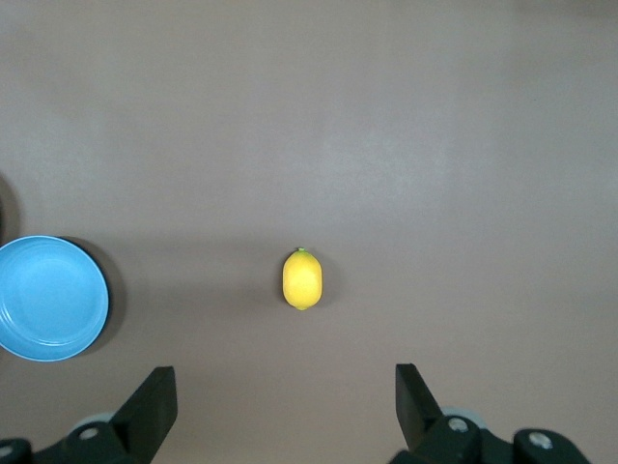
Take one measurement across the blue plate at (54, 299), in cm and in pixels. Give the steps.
Actual size ~ 19.5 cm
Opposite edges: (54, 237), (54, 361)
Apparent size = 361 - 237 = 124 px
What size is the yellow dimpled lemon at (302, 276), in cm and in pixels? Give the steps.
Actual size ~ 9.0 cm
Opposite edges: (302, 248), (302, 309)
Apparent size = 309 - 248 = 61 px
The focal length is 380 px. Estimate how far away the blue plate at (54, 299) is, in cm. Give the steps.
Depth = focal length * actual size / apparent size = 380 * 19.5 / 124 = 59.8 cm
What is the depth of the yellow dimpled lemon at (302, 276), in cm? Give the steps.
Depth = focal length * actual size / apparent size = 380 * 9.0 / 61 = 56.1 cm
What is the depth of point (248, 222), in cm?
59.1
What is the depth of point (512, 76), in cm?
57.7
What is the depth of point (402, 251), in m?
0.60
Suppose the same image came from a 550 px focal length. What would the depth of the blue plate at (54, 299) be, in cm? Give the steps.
Depth = focal length * actual size / apparent size = 550 * 19.5 / 124 = 86.5 cm
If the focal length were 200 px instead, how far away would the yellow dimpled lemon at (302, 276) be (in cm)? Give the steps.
Depth = focal length * actual size / apparent size = 200 * 9.0 / 61 = 29.5 cm
